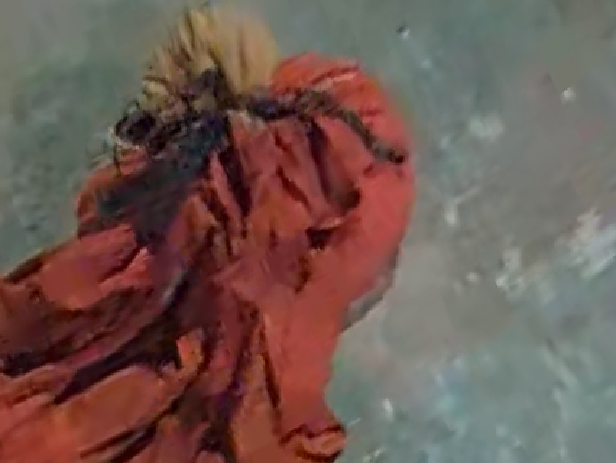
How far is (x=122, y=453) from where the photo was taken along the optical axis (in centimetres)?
49.3

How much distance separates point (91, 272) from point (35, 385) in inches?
2.72

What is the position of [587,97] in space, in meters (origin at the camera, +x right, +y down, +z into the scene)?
(0.167, -0.080, 0.636)

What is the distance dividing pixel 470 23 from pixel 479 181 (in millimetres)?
106

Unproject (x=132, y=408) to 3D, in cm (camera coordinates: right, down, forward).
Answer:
(-8.5, 8.6, 49.5)

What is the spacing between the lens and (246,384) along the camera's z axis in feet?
1.61

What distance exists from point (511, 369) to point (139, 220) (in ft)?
0.67

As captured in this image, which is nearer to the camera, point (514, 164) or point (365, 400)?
point (365, 400)

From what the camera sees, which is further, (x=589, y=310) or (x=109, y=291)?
(x=589, y=310)

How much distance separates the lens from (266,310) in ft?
1.61

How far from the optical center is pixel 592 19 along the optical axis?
0.65 meters

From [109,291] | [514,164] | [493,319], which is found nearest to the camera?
[109,291]

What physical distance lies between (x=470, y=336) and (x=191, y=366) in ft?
0.50

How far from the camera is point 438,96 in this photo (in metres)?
0.63

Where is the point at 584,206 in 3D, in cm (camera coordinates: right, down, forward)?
(15.5, -1.4, 59.4)

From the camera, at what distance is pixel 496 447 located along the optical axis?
0.51 m

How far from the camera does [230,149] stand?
0.46m

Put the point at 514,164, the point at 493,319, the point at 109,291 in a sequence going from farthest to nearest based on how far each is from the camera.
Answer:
1. the point at 514,164
2. the point at 493,319
3. the point at 109,291

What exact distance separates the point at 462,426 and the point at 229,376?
0.12 m

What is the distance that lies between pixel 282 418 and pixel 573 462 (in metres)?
0.14

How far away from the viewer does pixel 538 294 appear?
560 millimetres

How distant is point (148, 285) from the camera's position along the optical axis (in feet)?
1.59

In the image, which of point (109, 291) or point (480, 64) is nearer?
point (109, 291)
